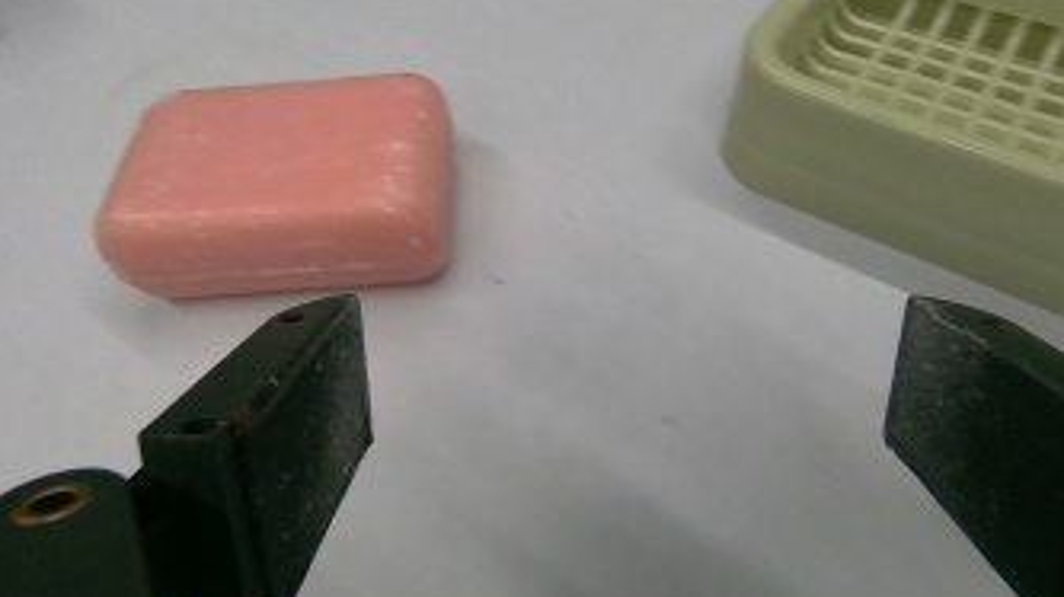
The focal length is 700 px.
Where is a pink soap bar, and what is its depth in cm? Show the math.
Pixel: (282, 183)
Opposite edges: (103, 201), (447, 175)
Span in pixels = sqrt((447 - 103)**2 + (201 - 175)**2) = 345 px
True span ~ 7.6 cm
Distance = focal length * true span / span in pixels = 700 * 7.6 / 345 = 15.4 cm
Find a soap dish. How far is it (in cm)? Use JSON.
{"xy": [992, 97], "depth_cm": 17.7}
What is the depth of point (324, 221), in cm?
15.1
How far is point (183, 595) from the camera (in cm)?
6.4
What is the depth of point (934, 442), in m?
0.085
